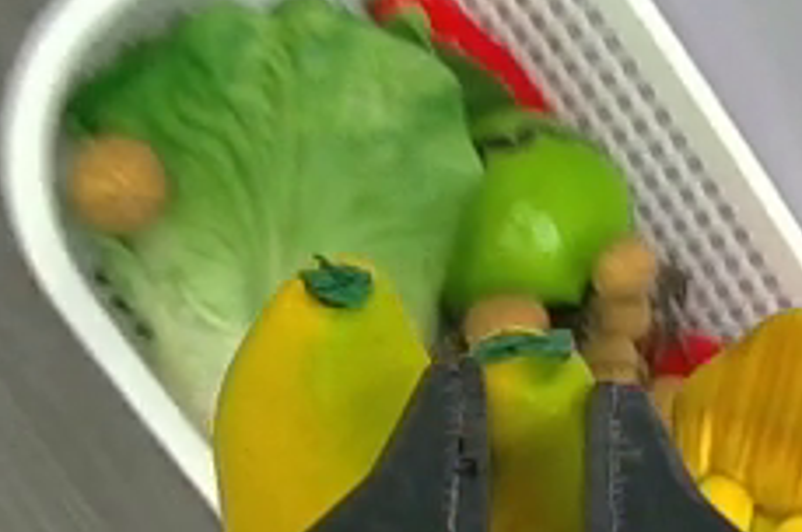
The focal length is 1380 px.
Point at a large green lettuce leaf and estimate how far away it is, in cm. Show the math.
Location: (309, 131)
Edge pixels: (104, 264), (459, 98)
Span in the image = sqrt((459 - 104)**2 + (264 - 98)**2) = 392 px
Actual span ~ 12.0 cm
Depth = focal length * actual span / span in the image = 1380 * 12.0 / 392 = 42.2 cm
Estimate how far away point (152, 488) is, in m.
0.470
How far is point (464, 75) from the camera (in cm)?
50.4
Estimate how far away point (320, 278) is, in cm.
16.0
